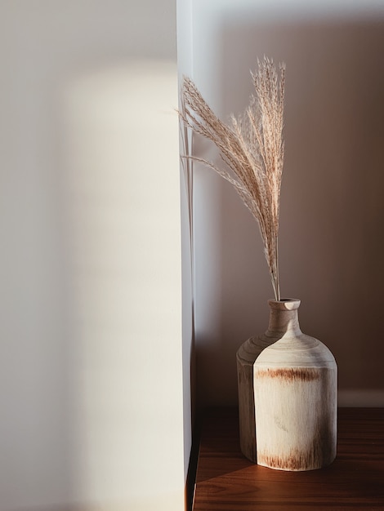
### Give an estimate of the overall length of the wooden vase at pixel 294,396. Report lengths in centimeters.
25 cm

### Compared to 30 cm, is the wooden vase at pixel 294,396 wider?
No

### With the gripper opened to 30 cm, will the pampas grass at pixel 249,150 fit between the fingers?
Yes

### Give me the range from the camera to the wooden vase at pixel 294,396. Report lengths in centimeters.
120 cm

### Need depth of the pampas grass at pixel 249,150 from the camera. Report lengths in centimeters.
122 cm

